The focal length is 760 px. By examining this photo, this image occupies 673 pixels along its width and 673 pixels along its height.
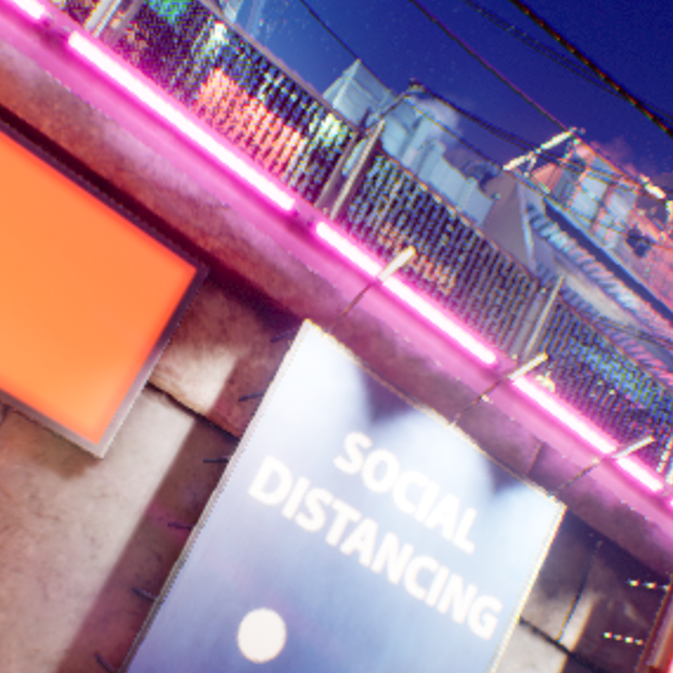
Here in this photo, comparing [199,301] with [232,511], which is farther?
[199,301]

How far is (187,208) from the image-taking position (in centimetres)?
572

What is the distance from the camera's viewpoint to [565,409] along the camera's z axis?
792 centimetres

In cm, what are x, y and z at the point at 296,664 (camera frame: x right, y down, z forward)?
(-28, 230, 499)

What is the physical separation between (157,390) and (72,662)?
6.84 ft

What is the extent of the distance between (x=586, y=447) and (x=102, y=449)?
198 inches

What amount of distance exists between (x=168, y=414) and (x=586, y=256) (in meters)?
26.0

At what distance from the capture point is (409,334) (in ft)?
23.5

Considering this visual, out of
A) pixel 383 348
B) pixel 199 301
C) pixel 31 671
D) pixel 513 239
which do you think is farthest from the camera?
pixel 513 239

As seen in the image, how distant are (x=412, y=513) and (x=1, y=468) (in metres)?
3.01

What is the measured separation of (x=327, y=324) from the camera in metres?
6.14

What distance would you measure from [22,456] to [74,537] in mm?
682

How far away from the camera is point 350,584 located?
531 cm

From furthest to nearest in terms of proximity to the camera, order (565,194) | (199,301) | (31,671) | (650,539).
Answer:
(565,194) → (650,539) → (199,301) → (31,671)

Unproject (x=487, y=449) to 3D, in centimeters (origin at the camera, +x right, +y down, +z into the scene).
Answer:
(125, 102, 671)

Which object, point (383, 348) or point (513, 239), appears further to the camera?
point (513, 239)

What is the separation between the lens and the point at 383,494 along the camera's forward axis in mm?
5579

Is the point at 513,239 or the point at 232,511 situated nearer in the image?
the point at 232,511

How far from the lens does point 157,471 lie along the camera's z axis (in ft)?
17.8

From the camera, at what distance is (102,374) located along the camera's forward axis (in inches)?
206

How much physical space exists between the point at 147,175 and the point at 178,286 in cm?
81

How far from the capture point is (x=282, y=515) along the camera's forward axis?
515 cm

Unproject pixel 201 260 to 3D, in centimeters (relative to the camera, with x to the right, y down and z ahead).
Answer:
(-107, -54, 589)
